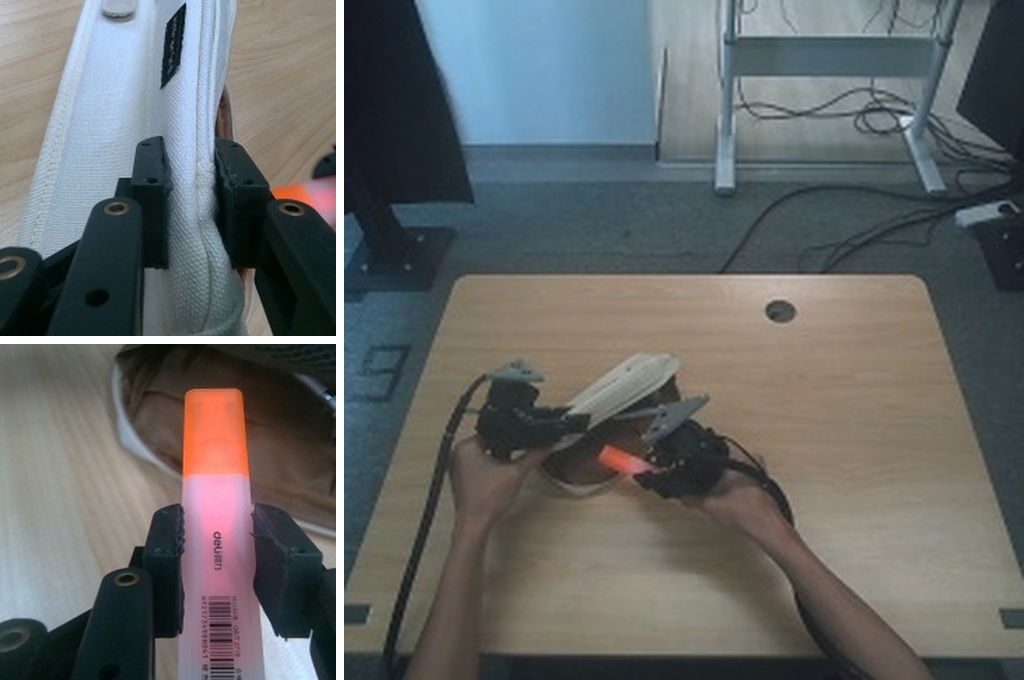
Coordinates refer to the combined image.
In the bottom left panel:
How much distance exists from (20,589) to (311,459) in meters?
0.160

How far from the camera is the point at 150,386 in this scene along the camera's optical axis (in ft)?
0.601

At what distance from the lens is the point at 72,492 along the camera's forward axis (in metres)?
0.170

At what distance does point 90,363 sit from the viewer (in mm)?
214

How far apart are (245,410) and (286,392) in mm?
28

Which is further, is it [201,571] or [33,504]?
[33,504]

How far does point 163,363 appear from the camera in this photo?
0.190 meters

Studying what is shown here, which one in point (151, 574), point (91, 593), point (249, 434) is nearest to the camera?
point (151, 574)

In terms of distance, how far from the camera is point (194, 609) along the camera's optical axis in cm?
7.8

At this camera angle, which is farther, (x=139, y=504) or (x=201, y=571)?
(x=139, y=504)

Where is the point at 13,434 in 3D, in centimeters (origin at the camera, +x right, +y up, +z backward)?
(-9.4, 4.7, -19.2)

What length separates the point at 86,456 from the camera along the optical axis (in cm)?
18.0

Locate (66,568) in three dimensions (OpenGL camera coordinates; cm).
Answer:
(-4.9, -2.8, -15.2)

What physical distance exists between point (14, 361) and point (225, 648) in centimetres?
23.7

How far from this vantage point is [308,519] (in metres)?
0.145

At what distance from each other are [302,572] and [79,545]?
11.8 cm

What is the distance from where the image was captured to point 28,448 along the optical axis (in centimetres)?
18.6
